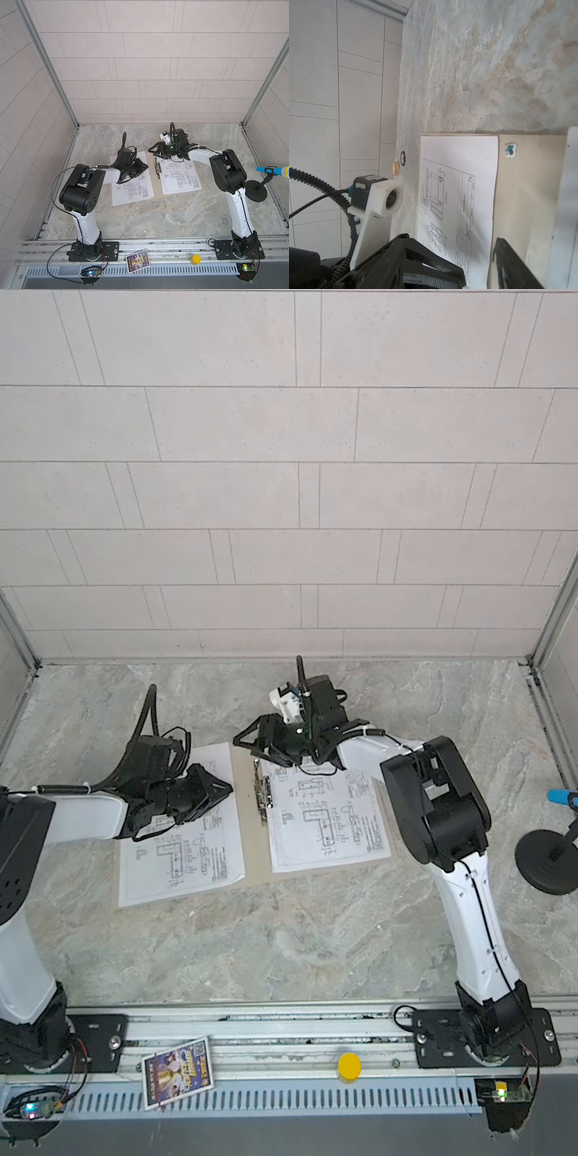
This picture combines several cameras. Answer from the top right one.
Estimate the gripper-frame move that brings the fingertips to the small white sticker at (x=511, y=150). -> It's 2.2 in to the right, 1.0 in up and 2.6 in forward.
